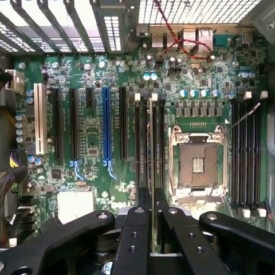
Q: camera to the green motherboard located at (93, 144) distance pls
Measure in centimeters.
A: About 28.7 centimeters.
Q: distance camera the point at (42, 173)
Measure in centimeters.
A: Looks like 28.6 centimeters.
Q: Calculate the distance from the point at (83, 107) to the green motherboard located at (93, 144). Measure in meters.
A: I'd say 0.048 meters.
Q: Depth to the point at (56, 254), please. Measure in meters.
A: Looks like 0.084 meters.
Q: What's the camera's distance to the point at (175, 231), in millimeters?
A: Roughly 92 millimeters from the viewpoint.
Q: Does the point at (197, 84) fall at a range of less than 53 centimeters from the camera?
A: Yep.
